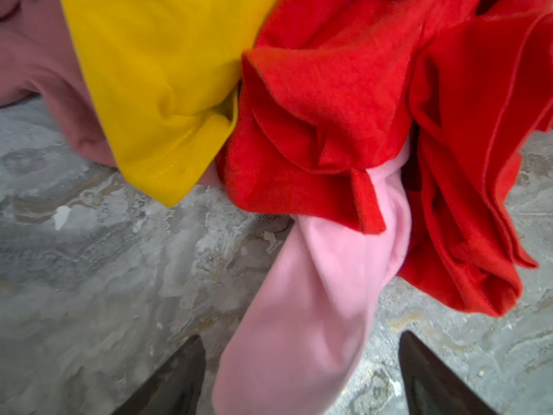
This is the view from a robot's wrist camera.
<question>If you stood in front of the camera looking at it, would the red garment at 497,66 be on your left?</question>
<answer>Yes</answer>
<question>Between the yellow garment at 159,49 and the image centre, which has the smaller pixel x-coordinate, the object or the centre?</question>
<answer>The object</answer>
